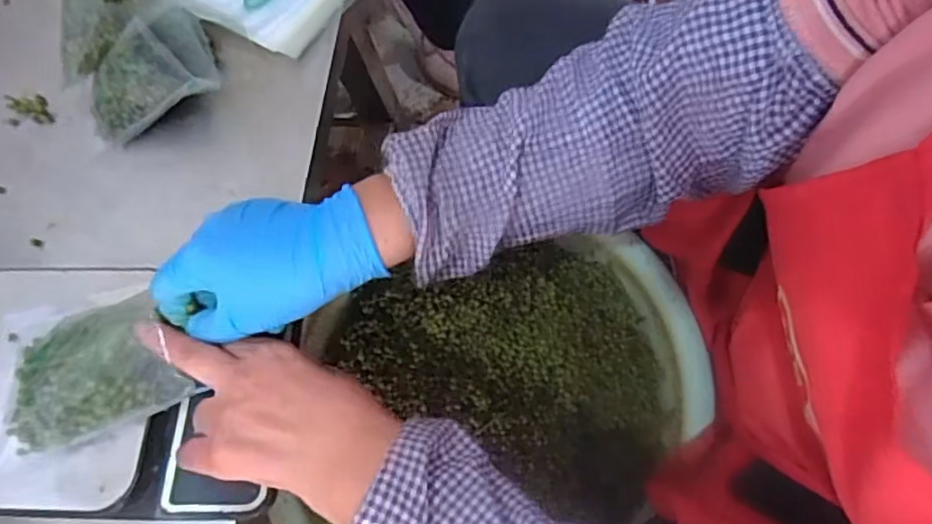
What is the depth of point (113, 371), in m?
0.358
